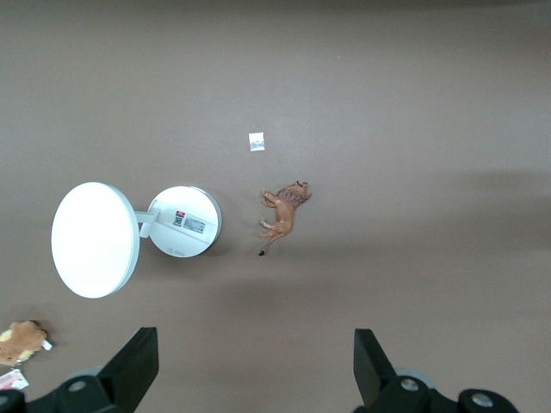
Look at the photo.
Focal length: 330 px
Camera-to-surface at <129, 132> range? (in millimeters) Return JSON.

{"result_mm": 561}

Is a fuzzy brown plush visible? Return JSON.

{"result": true}

